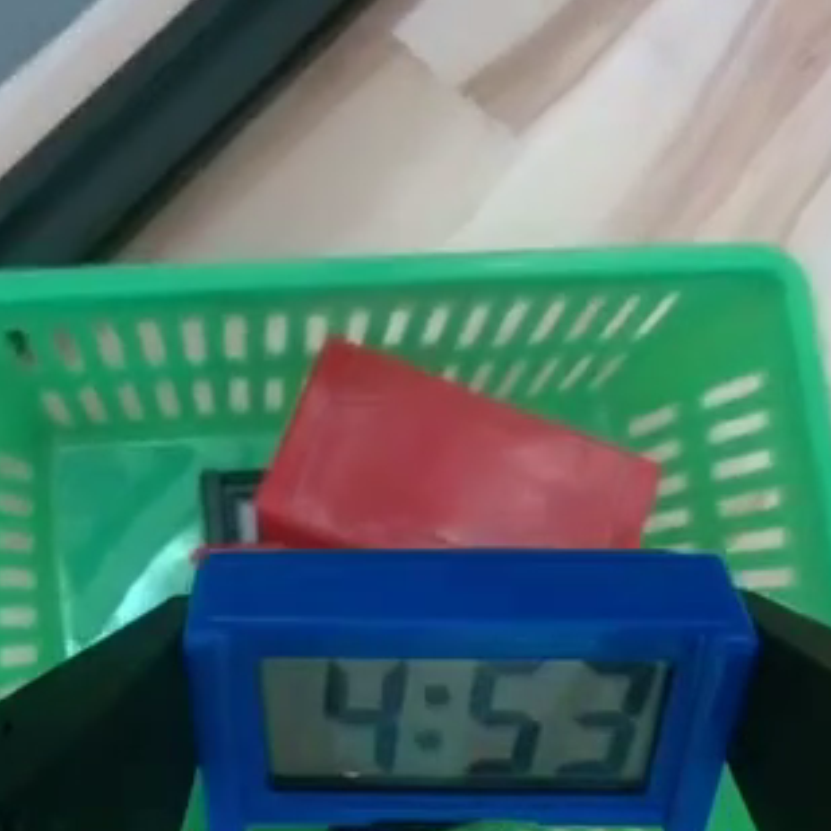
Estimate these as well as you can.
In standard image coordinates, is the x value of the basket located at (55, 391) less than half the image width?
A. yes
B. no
A.

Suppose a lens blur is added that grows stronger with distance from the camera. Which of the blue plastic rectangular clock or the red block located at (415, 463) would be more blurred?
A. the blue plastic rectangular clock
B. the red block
B.

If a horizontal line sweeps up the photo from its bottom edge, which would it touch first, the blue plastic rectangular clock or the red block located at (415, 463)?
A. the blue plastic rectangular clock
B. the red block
A.

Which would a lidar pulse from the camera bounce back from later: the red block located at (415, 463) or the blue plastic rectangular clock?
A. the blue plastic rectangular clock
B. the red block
B.

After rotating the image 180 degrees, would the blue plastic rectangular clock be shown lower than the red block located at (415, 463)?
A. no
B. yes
A.

